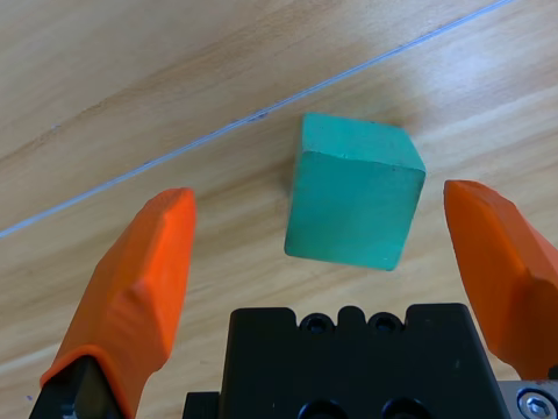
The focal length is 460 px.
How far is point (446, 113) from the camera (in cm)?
17.7
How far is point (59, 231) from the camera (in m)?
0.207
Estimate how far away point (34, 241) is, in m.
0.210
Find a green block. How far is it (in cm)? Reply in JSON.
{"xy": [360, 171], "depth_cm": 14.5}
